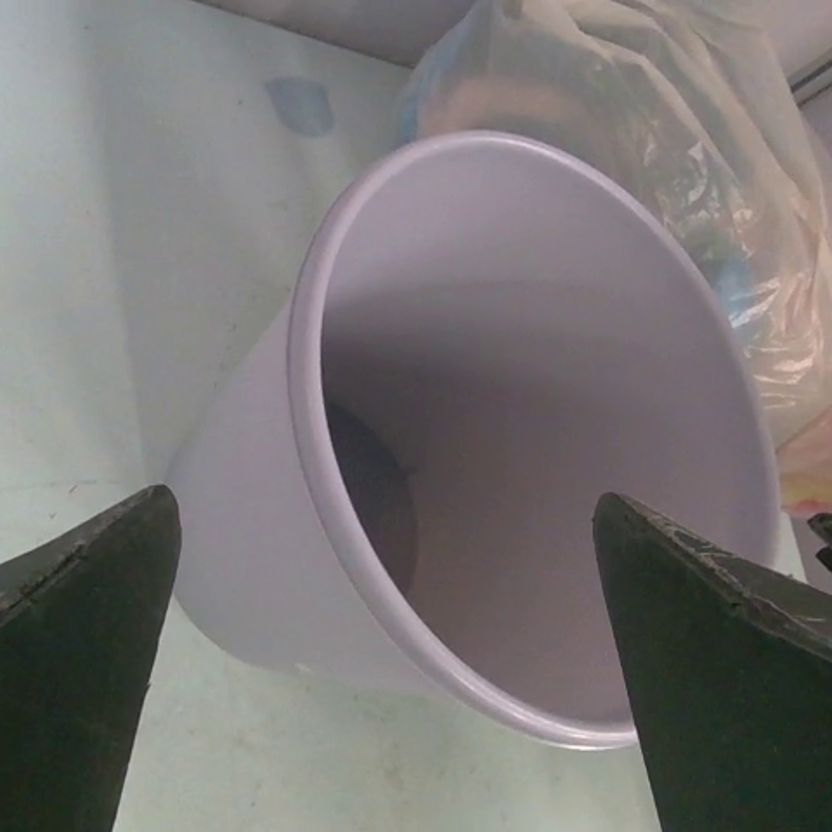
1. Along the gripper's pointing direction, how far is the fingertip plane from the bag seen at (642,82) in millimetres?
350mm from the fingertips.
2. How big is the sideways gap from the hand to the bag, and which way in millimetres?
153mm to the right to line up with the bag.
